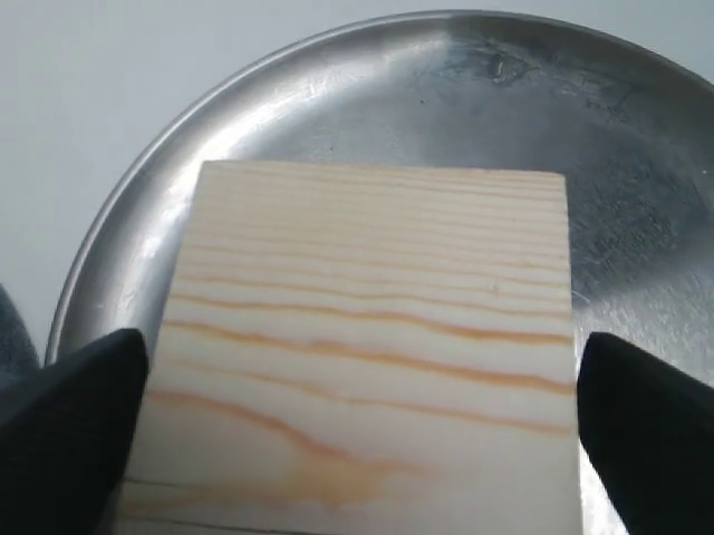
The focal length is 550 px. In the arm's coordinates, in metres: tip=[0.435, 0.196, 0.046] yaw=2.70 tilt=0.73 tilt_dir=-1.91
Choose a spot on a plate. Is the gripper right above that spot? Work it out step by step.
Plate: at (625, 167)
Spot straight below the gripper: (362, 400)
Error right in the picture ≈ 0.094 m
Error up in the picture ≈ 0.092 m
Picture right, in the arm's axes = (cos(yaw), sin(yaw)) = (cos(2.70), sin(2.70)) = (-0.904, 0.427)
Picture up, in the arm's axes = (-sin(yaw), cos(yaw)) = (-0.427, -0.904)
Move = error right × picture right + error up × picture up = 0.094 × (-0.904, 0.427) + 0.092 × (-0.427, -0.904) = (-0.124, -0.043) m
Goal = tip + move = (0.435, 0.196) + (-0.124, -0.043) = (0.311, 0.153) m
Distance to move = √((-0.124)² + (-0.043)²) = 0.131 m
Lined up (within 0.02 m)? 0.131 ≥ 0.02, so no
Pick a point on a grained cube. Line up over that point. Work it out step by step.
Grained cube: at (368, 279)
Spot straight below the gripper: (362, 400)
Error right in the picture ≈ 0.002 m
Error up in the picture ≈ 0.020 m
Picture right, in the arm's axes = (cos(yaw), sin(yaw)) = (cos(2.70), sin(2.70)) = (-0.904, 0.427)
Picture up, in the arm's axes = (-sin(yaw), cos(yaw)) = (-0.427, -0.904)
Move = error right × picture right + error up × picture up = 0.002 × (-0.904, 0.427) + 0.020 × (-0.427, -0.904) = (-0.010, -0.017) m
Goal = tip + move = (0.435, 0.196) + (-0.010, -0.017) = (0.425, 0.179) m
Distance to move = √((-0.010)² + (-0.017)²) = 0.01972 m
Lined up already (within 0.02 m)? 0.01972 < 0.02, so yes
